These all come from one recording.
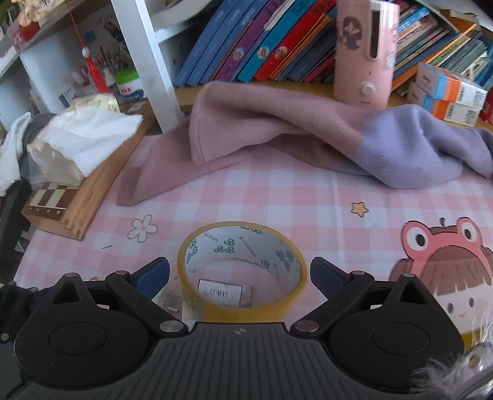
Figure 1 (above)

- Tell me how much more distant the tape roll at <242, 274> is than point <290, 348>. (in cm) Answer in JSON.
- {"value_cm": 13.3}
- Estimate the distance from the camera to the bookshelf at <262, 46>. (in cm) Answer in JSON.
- {"value_cm": 29.3}
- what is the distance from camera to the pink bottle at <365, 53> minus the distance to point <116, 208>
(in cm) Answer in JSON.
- {"value_cm": -8.0}
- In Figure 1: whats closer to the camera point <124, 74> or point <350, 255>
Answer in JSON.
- {"value": "point <350, 255>"}
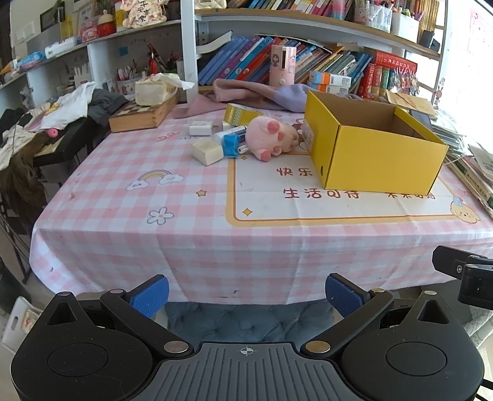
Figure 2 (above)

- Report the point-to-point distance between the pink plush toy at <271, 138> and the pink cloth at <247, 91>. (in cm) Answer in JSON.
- {"value_cm": 33.2}
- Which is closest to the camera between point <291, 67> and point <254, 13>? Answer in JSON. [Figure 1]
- {"value": "point <254, 13>"}
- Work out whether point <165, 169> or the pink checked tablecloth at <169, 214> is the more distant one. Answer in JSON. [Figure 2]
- {"value": "point <165, 169>"}
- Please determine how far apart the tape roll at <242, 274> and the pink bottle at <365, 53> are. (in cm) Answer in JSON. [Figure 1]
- {"value_cm": 27.8}
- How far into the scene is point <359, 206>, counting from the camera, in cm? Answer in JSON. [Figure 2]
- {"value_cm": 36.2}
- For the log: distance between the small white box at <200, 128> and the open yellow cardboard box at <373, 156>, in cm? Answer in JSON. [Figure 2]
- {"value_cm": 37.5}
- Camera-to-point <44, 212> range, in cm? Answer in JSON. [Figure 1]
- {"value_cm": 23.1}
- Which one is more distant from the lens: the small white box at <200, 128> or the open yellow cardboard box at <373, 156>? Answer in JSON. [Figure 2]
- {"value": "small white box"}
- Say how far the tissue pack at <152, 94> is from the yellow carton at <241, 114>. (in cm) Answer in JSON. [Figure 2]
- {"value_cm": 27.4}
